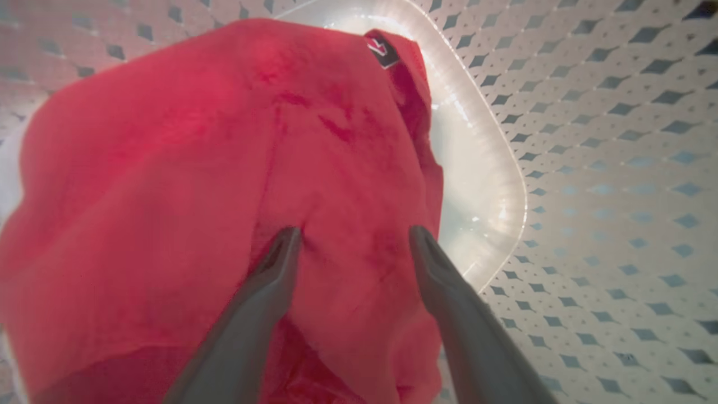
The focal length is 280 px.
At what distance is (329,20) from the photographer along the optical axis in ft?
0.511

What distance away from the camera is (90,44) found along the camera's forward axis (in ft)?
0.348

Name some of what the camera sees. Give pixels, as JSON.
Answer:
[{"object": "small dark label", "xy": [381, 49]}]

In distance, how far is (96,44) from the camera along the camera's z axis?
0.108 m

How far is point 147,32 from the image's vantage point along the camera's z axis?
0.392 ft

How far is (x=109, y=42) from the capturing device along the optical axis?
0.111 metres

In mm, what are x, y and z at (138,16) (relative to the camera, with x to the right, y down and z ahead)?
(-96, -86, 112)

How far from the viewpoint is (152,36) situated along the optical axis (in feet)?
0.401

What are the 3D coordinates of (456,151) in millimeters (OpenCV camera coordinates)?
(60, -40, 171)

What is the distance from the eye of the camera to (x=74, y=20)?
9.5 centimetres

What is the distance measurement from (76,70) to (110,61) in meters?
0.014

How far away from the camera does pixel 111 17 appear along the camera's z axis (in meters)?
0.104
